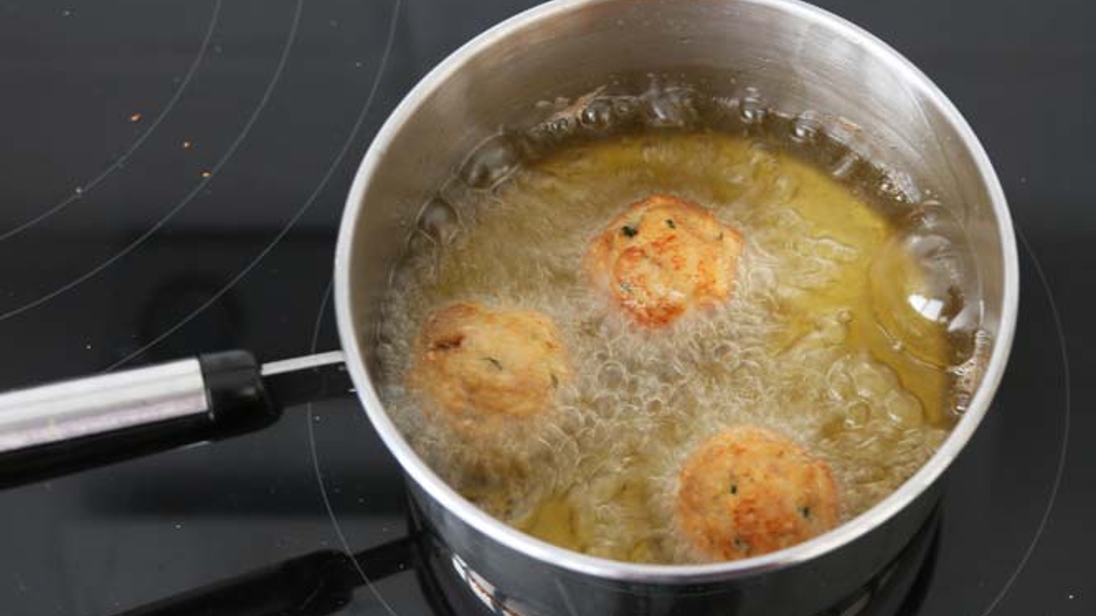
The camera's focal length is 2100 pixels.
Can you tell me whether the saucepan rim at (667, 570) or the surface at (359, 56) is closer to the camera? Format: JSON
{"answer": "saucepan rim at (667, 570)"}
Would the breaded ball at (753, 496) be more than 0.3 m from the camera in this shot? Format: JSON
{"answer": true}
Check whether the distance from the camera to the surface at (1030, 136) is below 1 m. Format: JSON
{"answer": true}
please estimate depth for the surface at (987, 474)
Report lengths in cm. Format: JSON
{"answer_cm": 57.6}
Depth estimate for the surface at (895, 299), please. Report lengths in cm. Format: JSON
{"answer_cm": 59.7}
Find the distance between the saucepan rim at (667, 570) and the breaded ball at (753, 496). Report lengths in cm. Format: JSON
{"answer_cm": 6.4}
